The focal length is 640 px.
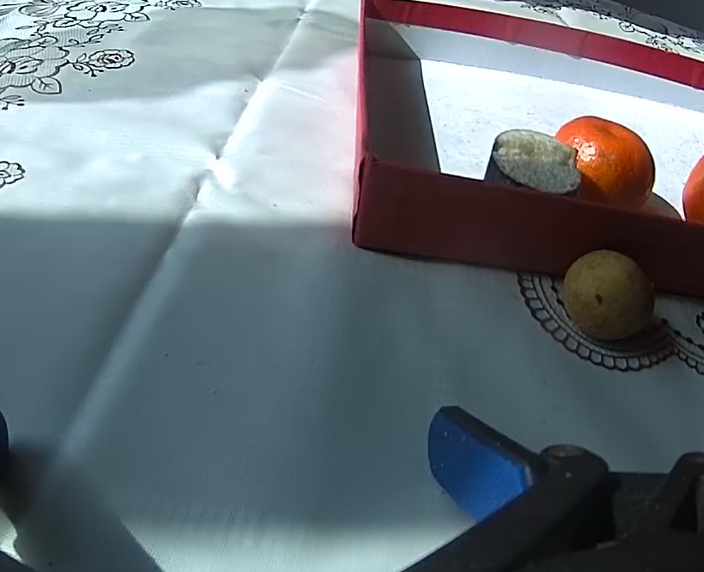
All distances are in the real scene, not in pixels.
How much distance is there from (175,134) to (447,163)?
4.63 inches

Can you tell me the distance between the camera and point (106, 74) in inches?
11.79

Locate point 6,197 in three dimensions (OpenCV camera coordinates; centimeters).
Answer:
(-12.9, -3.4, 21.4)

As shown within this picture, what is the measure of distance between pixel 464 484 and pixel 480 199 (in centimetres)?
10.0

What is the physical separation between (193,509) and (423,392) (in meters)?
0.071

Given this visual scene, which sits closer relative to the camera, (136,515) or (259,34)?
(136,515)

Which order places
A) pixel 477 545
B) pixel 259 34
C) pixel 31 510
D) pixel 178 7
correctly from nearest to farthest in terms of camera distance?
pixel 477 545 → pixel 31 510 → pixel 259 34 → pixel 178 7

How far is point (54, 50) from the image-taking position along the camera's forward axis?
1.050ft

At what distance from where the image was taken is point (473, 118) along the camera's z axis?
30.5 centimetres

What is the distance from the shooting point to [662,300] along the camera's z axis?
22.4cm

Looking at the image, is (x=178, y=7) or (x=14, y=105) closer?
(x=14, y=105)

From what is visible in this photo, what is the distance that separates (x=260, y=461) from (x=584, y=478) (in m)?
0.085

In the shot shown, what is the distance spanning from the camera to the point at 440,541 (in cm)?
14.2

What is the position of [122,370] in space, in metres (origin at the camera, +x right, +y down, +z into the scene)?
(-0.062, 0.023, 0.165)

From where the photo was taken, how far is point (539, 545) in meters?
0.077

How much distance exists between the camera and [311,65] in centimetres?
33.5

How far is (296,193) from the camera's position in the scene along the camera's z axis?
239mm

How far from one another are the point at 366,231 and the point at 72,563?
0.453 ft

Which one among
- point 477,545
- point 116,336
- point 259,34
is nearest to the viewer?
point 477,545

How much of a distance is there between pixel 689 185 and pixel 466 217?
0.120 meters

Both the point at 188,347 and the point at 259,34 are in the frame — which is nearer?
the point at 188,347

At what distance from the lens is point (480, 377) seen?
183 mm

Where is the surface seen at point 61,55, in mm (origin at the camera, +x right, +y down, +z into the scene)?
(-158, -130, 313)
